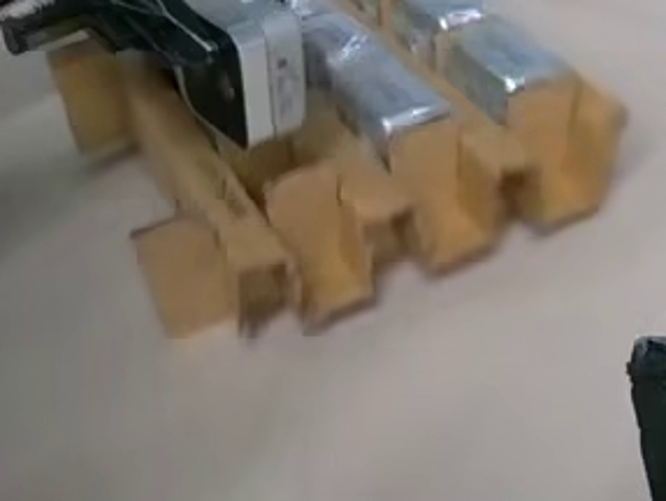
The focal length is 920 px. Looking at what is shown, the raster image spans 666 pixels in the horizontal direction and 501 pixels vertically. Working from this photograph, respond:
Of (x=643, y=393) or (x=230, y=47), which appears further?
(x=230, y=47)

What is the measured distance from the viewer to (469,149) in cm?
31.6

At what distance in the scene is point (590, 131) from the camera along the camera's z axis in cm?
32.1

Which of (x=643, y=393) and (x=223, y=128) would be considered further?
(x=223, y=128)

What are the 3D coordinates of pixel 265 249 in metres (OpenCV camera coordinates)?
(-0.021, 0.000, 0.290)

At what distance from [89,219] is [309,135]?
0.106 metres

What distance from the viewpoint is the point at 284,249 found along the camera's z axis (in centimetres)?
29.1

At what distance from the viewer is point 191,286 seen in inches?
12.01

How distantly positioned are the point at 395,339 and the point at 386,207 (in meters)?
0.043

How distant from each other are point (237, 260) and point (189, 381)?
47mm

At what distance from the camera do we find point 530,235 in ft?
1.102

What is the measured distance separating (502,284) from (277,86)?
101mm

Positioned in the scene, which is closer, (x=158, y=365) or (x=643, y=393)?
(x=643, y=393)

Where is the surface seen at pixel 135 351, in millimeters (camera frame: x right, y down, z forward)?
(-69, 35, 314)

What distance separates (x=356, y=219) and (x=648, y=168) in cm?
12.3

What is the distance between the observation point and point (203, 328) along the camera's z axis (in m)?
0.317

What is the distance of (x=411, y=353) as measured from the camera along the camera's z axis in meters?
0.300

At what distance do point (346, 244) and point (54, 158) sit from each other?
17.1cm

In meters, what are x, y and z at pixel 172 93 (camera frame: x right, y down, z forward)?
(-0.065, -0.063, 0.370)

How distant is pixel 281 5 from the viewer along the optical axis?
294 millimetres

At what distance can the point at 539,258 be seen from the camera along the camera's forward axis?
0.327 meters
